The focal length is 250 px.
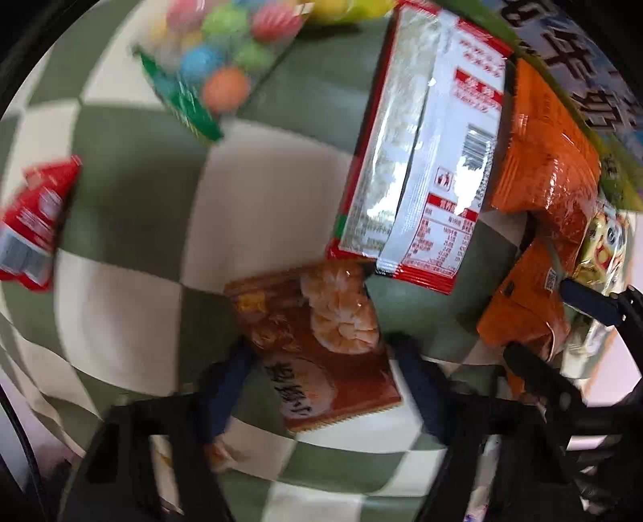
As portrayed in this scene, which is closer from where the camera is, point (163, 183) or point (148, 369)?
point (163, 183)

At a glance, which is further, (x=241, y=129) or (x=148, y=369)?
(x=148, y=369)

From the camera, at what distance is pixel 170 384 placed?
0.376ft

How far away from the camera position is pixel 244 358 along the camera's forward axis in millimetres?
99

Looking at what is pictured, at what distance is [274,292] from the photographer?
10.0 centimetres

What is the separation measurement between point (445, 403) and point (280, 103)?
0.131m

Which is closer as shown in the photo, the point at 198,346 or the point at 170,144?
the point at 170,144

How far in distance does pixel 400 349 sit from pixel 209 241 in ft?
0.318

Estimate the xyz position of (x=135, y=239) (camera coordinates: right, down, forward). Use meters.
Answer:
(-0.091, -0.015, 0.092)

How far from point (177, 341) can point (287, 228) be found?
8.3cm

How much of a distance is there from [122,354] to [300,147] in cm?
15.2

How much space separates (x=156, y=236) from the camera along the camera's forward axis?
0.094m

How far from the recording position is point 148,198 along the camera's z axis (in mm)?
88

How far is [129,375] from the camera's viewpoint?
109 millimetres

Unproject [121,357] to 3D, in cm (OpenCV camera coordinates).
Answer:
(-12.5, 5.3, 10.5)

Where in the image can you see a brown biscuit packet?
(322, 341)

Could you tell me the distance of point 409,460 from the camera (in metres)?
0.151

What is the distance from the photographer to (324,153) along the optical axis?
9.5 cm

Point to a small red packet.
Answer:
(36, 225)
